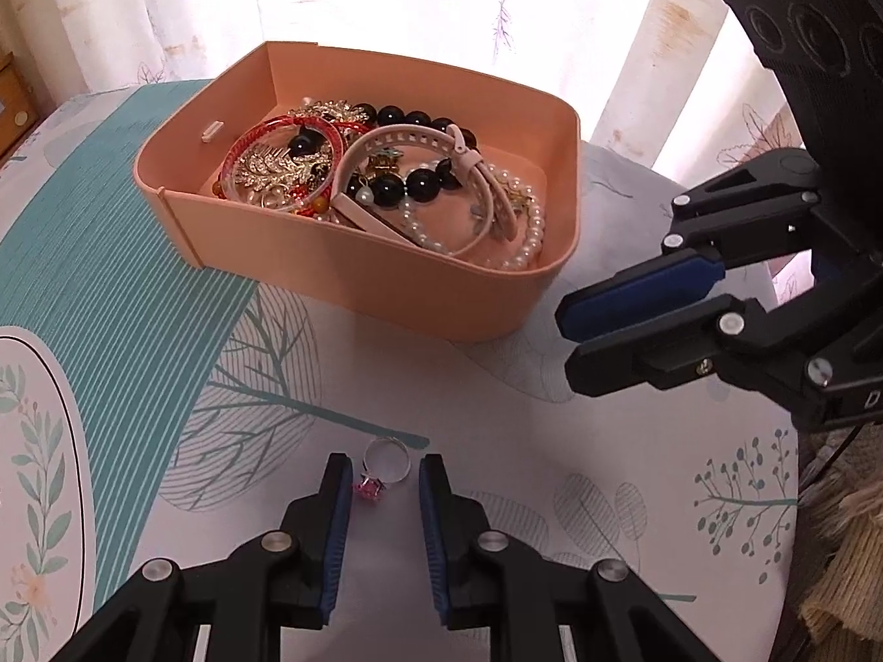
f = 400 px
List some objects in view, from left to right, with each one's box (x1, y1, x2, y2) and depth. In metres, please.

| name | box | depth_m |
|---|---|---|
| red bangle | [218, 116, 345, 213] | 0.157 |
| black bead bracelet | [288, 103, 477, 206] | 0.161 |
| silver ring | [354, 437, 411, 501] | 0.121 |
| pearl bracelet | [488, 164, 545, 271] | 0.152 |

